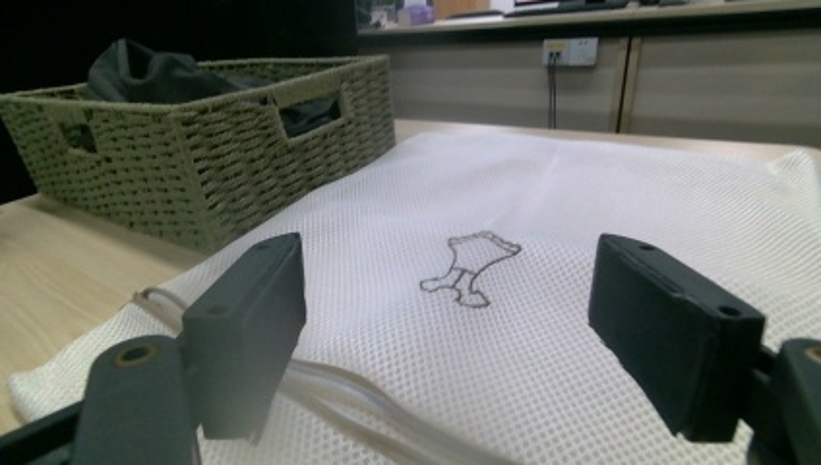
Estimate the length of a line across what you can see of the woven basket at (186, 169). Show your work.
True size ≈ 43.0 cm
Opposite edges: (37, 184), (391, 127)
Size in the image = √((391 - 37)² + (184 - 127)²) = 359 px
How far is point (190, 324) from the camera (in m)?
0.068
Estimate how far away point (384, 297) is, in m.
0.259
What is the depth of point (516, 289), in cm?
25.3
